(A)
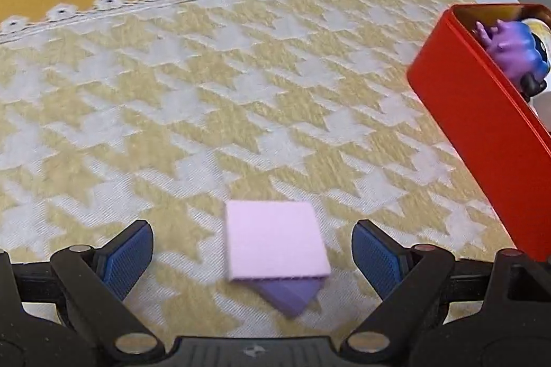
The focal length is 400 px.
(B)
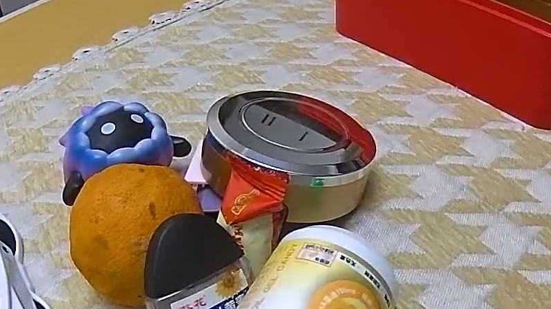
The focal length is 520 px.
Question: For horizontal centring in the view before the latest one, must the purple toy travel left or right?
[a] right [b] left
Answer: b

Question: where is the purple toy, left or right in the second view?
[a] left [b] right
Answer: a

